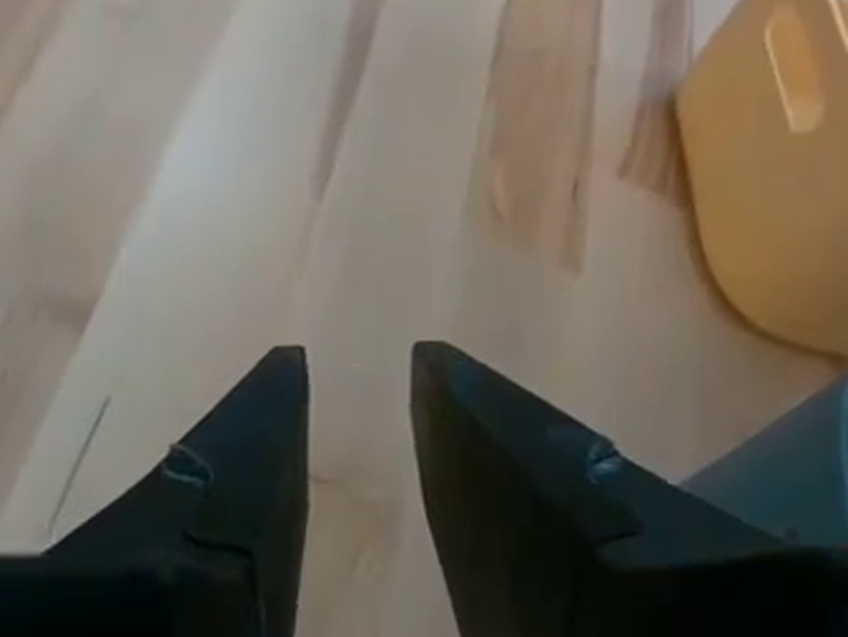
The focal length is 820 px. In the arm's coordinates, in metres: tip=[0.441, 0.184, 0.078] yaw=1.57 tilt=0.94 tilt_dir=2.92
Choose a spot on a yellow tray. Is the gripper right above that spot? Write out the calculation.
Yellow tray: pixel (821, 194)
Spot straight below the gripper: (234, 534)
Offset right in the image ~ 0.149 m
Offset up in the image ~ 0.088 m
Image right, in the arm's axes = (cos(yaw), sin(yaw)) = (cos(1.57), sin(1.57)) = (0.001, 1.000)
Image up, in the arm's axes = (-sin(yaw), cos(yaw)) = (-1.000, 0.001)
Move = offset right * image right + offset up * image up = 0.149 * (0.001, 1.000) + 0.088 * (-1.000, 0.001) = (-0.088, 0.149) m
Target = tip + move = (0.441, 0.184) + (-0.088, 0.149) = (0.353, 0.333) m
Length of the move = sqrt((-0.088)**2 + 0.149**2) = 0.173 m
Lined up (within 0.02 m)? 0.173 >= 0.02, so no
